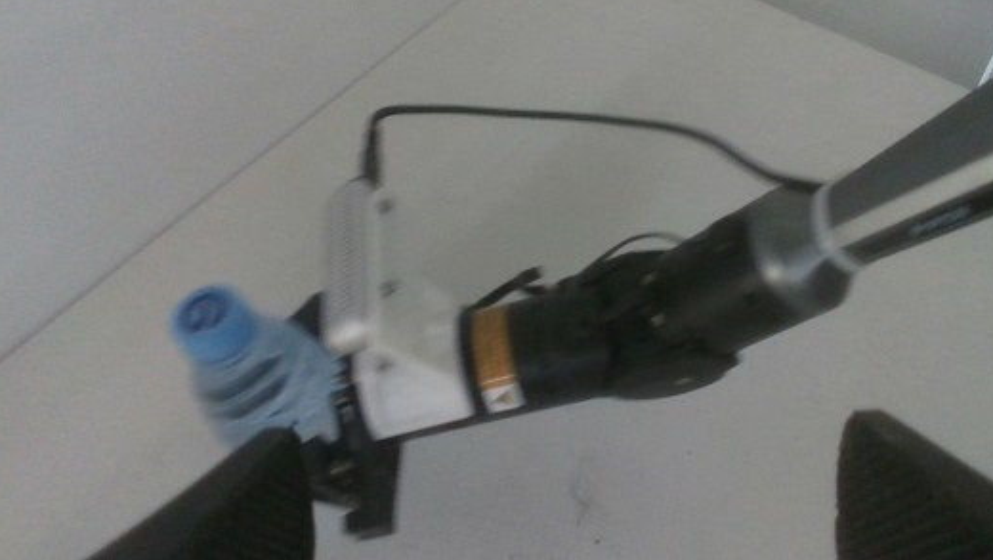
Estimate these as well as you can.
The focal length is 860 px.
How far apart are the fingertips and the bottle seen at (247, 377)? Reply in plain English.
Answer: The bottle seen at (247, 377) lies roughly 34.7 cm from the fingertips.
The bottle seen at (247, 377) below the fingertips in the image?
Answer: No.
